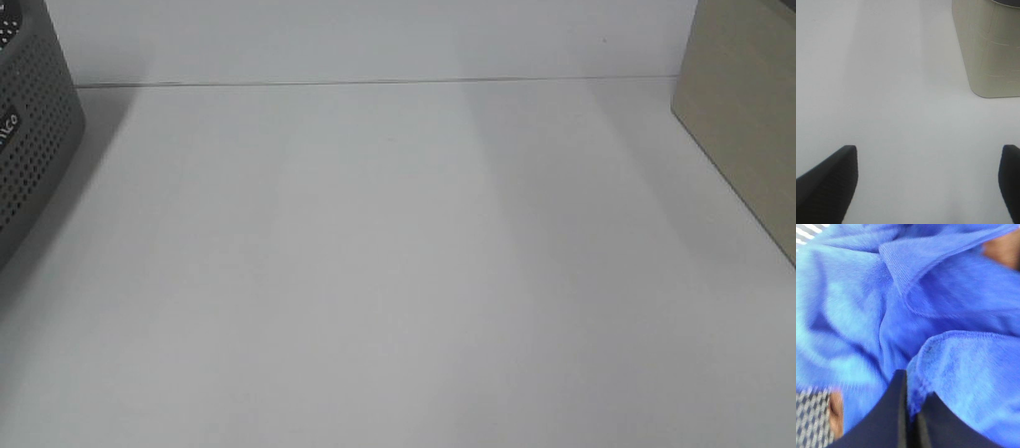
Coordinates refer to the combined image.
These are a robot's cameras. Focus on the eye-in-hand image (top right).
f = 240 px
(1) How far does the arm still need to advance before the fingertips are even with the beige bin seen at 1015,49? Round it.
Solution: approximately 26 cm
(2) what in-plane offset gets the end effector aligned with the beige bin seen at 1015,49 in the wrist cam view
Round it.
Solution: 14 cm right, 1 cm up
